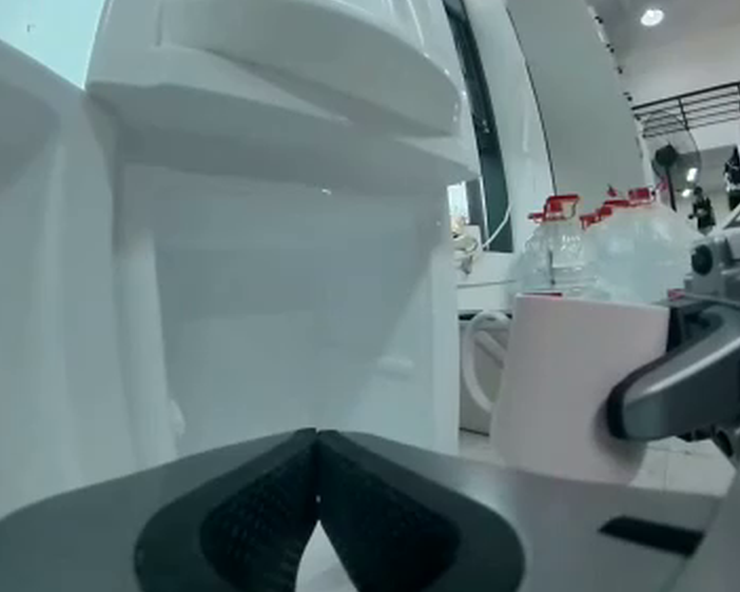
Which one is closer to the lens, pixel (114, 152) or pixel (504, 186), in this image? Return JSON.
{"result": "pixel (114, 152)"}

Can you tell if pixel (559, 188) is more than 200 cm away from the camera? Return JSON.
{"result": false}

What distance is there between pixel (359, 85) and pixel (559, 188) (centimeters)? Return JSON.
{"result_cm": 165.6}

